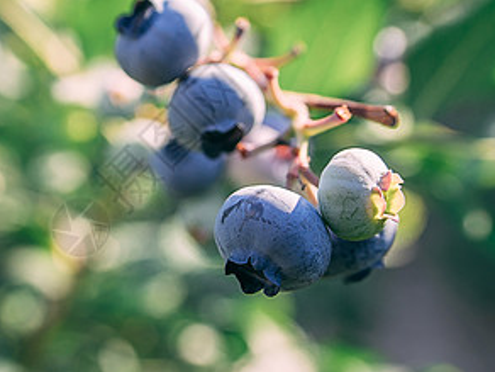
Find the distance between the blueberry cluster at <258, 150> and the blueberry calyx crown at <251, 277>. Answer: Looks like 2.3 cm.
Width of the blueberry at <272, 240> please. Answer: It measures about 1.6 cm.
What distance separates the blueberry stem at <353, 106> from the blueberry at <272, 240>? Answer: About 2.7 cm.
How long is the blueberry cluster at <258, 150>? Answer: Maybe 5.0 cm.
Find the depth of the blueberry cluster at <258, 150>. Answer: Depth: 15.8 cm.
